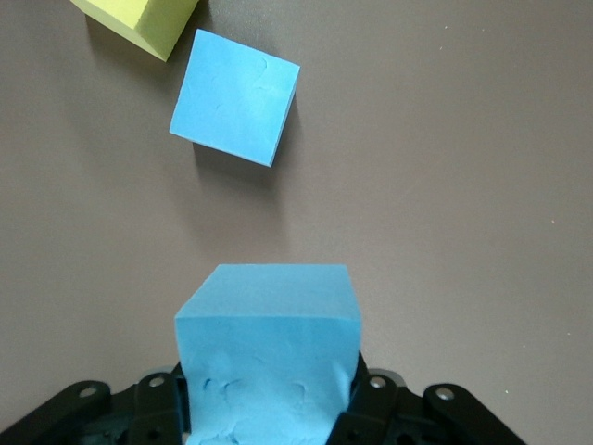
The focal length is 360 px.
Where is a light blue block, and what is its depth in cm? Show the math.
Pixel: (269, 333)
Opposite edges: (180, 355), (357, 355)
Apparent size = 357 - 180 = 177 px
Real size: about 5.8 cm
Distance = focal length * real size / apparent size = 360 * 5.8 / 177 = 11.8 cm
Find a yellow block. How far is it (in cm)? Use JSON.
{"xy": [153, 23], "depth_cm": 20.9}
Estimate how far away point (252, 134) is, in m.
0.207
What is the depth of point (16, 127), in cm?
25.3
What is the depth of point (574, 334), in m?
0.306
